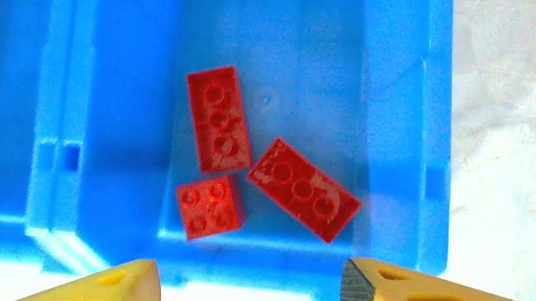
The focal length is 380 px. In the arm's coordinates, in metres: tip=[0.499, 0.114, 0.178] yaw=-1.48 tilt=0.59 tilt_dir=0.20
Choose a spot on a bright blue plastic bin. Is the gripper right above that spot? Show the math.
Bright blue plastic bin: at (81, 11)
Going straight down, the gripper lands at: (267, 220)
Offset right in the picture: about -0.073 m
Offset up in the picture: about 0.096 m
Picture right, in the arm's axes = (cos(yaw), sin(yaw)) = (cos(-1.48), sin(-1.48)) = (0.091, -0.996)
Picture up, in the arm's axes = (-sin(yaw), cos(yaw)) = (0.996, 0.091)
Move = offset right * picture right + offset up * picture up = -0.073 * (0.091, -0.996) + 0.096 * (0.996, 0.091) = (0.089, 0.081) m
Target = tip + move = (0.499, 0.114) + (0.089, 0.081) = (0.588, 0.195) m
Distance to move = sqrt(0.089^2 + 0.081^2) = 0.120 m
Lined up (within 0.02 m)? 0.120 >= 0.02, so no
